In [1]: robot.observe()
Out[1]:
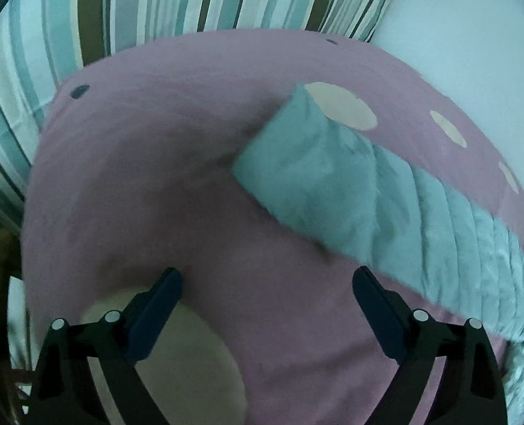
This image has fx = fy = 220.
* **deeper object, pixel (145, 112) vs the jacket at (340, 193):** pixel (145, 112)
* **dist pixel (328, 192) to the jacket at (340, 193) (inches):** 0.4
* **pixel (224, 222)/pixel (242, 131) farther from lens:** pixel (242, 131)
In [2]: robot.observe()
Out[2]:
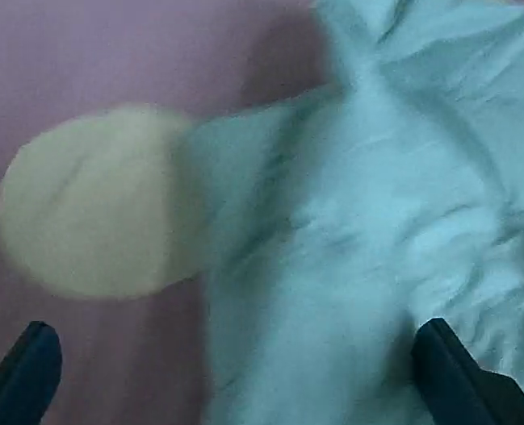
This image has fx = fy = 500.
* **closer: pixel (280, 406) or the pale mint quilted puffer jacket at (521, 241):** pixel (280, 406)
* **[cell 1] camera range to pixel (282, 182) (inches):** 5.5
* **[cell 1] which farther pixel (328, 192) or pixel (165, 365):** pixel (328, 192)
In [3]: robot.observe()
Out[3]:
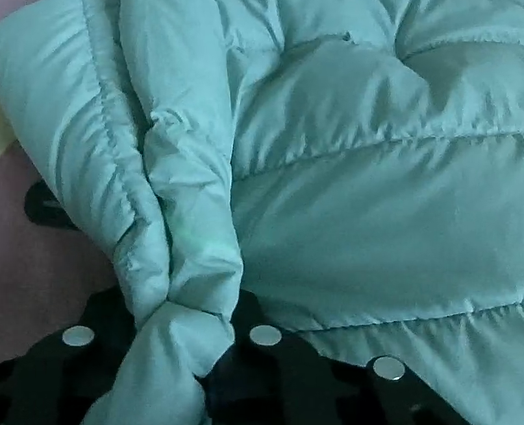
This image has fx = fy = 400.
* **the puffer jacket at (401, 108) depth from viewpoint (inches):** 4.9
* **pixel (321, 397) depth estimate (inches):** 2.7
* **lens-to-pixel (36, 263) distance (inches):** 4.3
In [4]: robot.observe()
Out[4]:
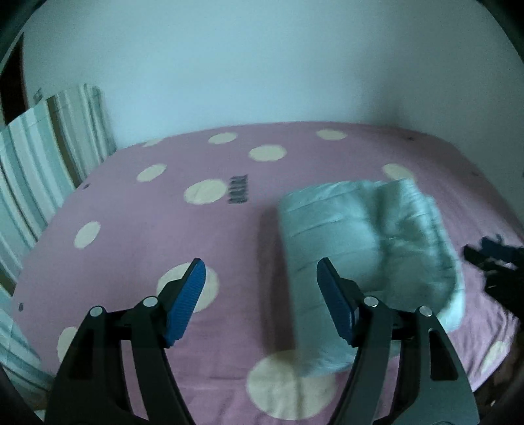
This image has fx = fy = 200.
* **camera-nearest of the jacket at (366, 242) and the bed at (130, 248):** jacket
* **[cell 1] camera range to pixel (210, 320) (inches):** 4.3
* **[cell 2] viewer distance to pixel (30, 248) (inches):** 7.0
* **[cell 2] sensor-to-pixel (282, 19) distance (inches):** 10.3
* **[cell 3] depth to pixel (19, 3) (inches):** 6.2
